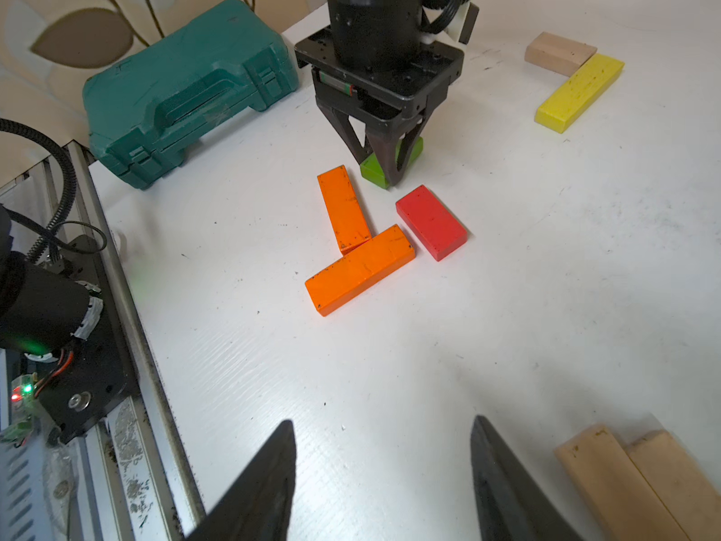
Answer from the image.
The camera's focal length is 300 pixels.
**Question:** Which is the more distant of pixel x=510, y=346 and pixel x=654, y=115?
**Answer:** Pixel x=654, y=115

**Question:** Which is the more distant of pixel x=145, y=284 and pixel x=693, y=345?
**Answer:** Pixel x=145, y=284

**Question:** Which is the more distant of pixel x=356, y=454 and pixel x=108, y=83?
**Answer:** Pixel x=108, y=83

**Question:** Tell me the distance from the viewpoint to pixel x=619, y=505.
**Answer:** 14.9 cm

